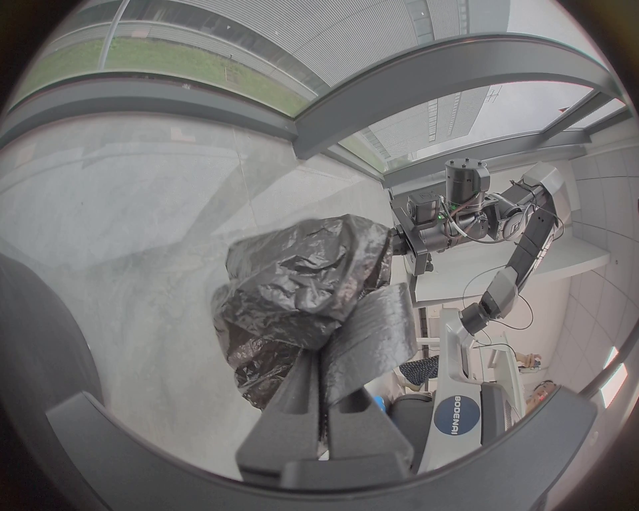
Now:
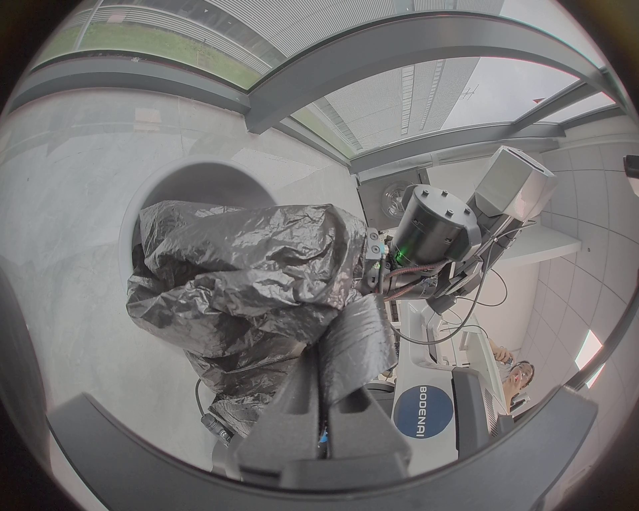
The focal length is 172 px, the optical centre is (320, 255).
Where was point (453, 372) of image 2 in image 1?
[482, 386]
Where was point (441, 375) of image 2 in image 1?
[472, 388]
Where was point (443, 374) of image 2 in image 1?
[473, 387]
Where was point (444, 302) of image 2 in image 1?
[477, 324]
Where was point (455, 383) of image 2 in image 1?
[483, 394]
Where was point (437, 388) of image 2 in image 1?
[469, 398]
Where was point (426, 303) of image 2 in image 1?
[461, 324]
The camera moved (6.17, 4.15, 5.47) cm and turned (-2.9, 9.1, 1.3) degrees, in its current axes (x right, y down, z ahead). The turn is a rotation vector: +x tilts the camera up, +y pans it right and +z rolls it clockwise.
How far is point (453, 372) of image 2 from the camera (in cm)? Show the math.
In image 1: (482, 386)
Lens distortion: too large to triangulate
Depth by eye ≈ 17.6 cm
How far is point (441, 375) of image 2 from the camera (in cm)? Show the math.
In image 1: (472, 388)
Lens distortion: too large to triangulate
Depth by eye ≈ 18.3 cm
